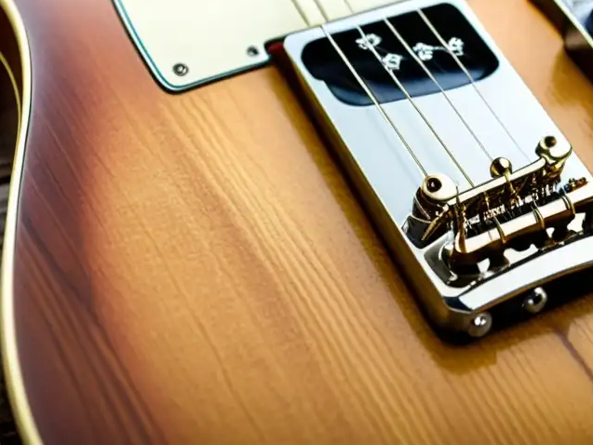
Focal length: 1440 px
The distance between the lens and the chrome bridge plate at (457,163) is 0.41 m.
